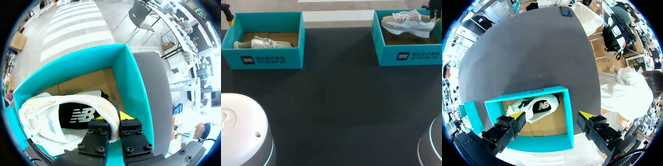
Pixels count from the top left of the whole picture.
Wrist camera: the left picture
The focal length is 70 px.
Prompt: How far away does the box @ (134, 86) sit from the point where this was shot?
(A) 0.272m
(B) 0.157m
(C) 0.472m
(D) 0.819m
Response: B

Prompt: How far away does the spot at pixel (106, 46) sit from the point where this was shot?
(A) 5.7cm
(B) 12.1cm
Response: B

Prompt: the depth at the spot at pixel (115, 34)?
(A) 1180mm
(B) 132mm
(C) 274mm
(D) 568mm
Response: A

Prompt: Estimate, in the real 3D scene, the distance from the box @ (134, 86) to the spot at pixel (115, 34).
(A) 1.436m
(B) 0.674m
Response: A

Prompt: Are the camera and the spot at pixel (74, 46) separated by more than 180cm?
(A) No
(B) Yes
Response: A

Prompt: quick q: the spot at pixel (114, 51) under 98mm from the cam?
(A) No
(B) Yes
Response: A

